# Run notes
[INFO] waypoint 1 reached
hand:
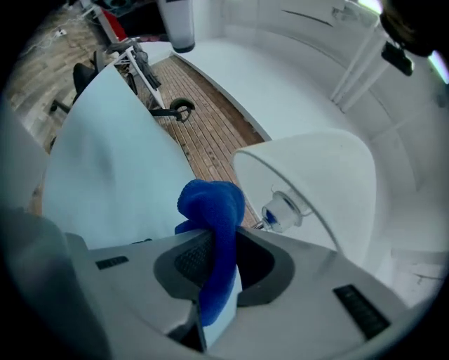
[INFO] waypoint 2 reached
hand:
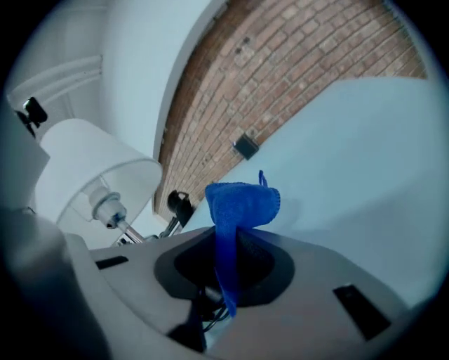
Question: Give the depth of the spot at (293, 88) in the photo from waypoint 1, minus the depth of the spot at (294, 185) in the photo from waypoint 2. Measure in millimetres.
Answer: 762 mm

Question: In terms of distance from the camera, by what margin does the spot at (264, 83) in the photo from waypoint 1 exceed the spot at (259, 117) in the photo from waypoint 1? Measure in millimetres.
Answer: 136 mm

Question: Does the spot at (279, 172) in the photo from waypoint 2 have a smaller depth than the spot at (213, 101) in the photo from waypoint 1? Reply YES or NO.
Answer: YES

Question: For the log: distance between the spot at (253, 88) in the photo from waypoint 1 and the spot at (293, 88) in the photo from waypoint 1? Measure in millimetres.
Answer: 551 mm

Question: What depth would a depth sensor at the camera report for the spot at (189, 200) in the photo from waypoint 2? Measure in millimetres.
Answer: 1027 mm

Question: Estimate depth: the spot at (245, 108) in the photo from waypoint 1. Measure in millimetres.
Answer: 871 mm

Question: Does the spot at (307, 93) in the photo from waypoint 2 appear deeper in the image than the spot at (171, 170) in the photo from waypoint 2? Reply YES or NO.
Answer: NO

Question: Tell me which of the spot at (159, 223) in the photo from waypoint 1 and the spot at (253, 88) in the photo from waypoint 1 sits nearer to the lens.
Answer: the spot at (159, 223) in the photo from waypoint 1

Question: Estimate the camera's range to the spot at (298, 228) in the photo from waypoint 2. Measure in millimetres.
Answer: 130 mm

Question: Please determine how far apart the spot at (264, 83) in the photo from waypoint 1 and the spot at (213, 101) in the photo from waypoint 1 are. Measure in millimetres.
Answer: 638 mm

